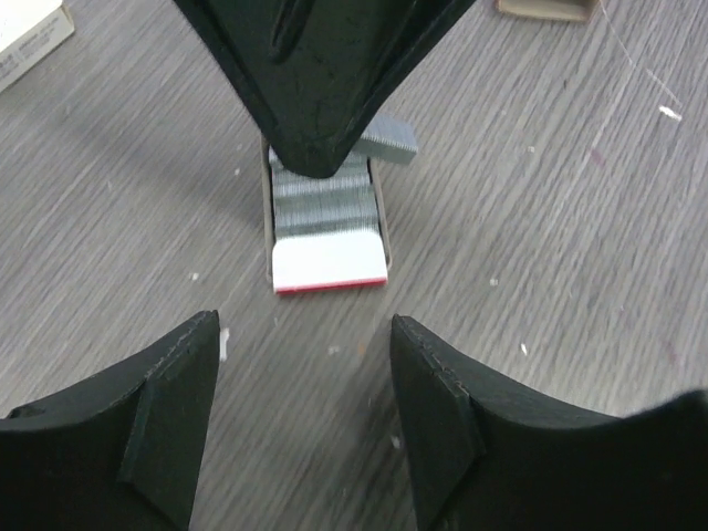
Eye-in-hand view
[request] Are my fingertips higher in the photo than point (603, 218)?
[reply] No
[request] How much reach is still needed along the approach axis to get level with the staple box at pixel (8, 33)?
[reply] About 12.8 centimetres
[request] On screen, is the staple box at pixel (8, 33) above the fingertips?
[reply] Yes
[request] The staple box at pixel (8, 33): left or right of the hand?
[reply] Left
